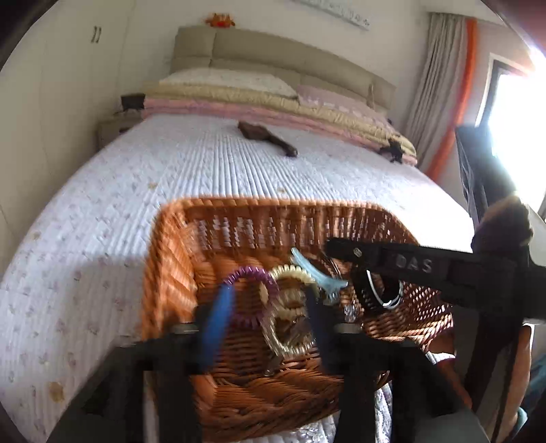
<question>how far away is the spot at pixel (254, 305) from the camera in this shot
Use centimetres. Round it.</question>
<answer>18 cm</answer>
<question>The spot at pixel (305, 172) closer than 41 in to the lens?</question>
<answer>Yes</answer>
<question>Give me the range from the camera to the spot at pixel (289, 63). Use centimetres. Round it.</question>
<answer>117 cm</answer>
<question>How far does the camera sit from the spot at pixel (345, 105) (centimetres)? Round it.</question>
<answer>101 cm</answer>
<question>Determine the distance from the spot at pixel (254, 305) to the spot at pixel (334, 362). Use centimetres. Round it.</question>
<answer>12 cm</answer>
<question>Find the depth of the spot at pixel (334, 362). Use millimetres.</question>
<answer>67 mm</answer>
